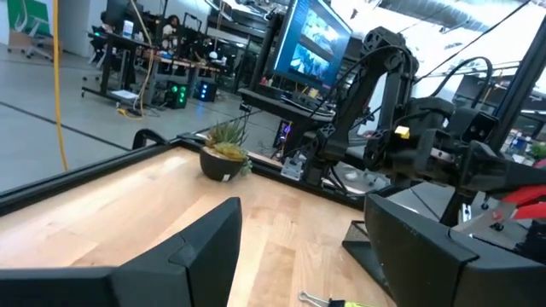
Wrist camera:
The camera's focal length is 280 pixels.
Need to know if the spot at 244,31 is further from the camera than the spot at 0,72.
yes
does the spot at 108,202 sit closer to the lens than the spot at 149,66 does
yes
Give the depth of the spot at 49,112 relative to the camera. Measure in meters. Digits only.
2.83
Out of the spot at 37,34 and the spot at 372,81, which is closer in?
spot at 372,81
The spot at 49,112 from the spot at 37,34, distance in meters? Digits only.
2.76
